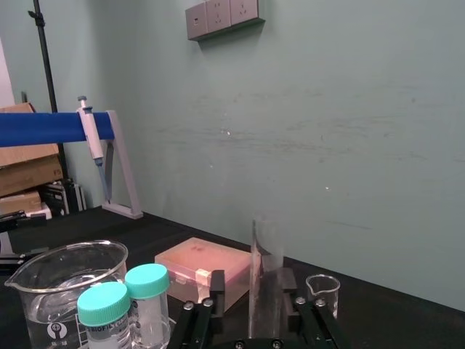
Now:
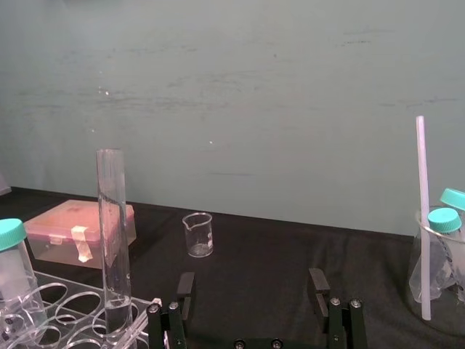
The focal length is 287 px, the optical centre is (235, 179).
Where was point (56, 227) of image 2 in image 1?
[182, 266]
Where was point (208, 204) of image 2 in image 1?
[316, 254]
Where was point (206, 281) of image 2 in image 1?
out of view
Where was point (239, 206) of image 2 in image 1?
[353, 262]
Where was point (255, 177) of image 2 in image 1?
[376, 232]
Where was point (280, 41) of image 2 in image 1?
[423, 83]
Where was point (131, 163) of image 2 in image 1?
[242, 201]
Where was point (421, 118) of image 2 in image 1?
out of view
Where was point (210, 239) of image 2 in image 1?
[335, 309]
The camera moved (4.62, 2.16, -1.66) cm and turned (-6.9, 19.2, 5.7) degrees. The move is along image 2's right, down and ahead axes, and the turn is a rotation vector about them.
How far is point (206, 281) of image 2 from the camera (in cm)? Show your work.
Same point in image 1: out of view, so can't triangulate
Estimated depth: about 34.1 cm
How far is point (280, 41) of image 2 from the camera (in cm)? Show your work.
Same point in image 1: (423, 83)
Lens distortion: small
With the camera's turn undone = (423, 83) rotated by (6.9, -19.2, -5.7) degrees = (302, 47)
Shift in x = 302 - 280 = 22 px
Pixels from centre = 302 - 235 = 67 px
Depth = (focal length * move right - pixels from centre * move ahead) / shift = (287 * 4.62 - 67 * (-1.66)) / 22 = (1325.94 - (-111.22)) / 22 = 1437.16 / 22 = 65.3 cm
